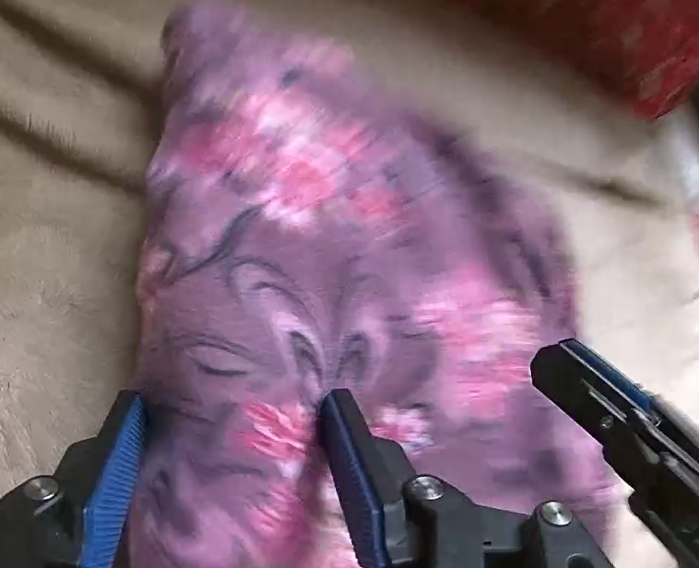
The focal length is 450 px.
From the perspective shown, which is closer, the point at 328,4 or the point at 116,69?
the point at 116,69

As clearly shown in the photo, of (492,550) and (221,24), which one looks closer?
(492,550)

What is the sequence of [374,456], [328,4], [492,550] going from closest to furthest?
[492,550]
[374,456]
[328,4]

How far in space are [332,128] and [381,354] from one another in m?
0.073

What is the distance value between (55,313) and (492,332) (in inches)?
6.30

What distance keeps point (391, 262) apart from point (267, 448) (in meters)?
0.072

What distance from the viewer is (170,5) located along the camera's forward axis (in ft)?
0.633

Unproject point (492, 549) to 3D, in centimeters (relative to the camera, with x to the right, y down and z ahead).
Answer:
(2.9, 4.7, 7.0)

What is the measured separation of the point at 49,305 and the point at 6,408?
4.0cm

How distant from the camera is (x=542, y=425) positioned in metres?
0.172

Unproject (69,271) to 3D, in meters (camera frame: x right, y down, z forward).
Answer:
(-0.097, -0.005, 0.136)

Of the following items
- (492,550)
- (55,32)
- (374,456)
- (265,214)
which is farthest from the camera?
(55,32)

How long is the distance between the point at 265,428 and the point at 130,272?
8.2 cm

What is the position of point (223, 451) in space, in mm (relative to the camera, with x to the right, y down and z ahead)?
(-28, 40, 98)

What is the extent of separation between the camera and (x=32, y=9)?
16.2cm

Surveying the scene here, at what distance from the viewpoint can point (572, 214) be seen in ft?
0.938

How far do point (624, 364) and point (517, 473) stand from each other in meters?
0.162

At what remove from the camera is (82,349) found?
130mm

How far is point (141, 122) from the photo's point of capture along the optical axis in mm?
165

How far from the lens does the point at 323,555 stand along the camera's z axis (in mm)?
100

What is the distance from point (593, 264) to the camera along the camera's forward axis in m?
0.282

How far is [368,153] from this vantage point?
0.149m

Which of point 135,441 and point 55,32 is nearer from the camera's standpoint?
point 135,441
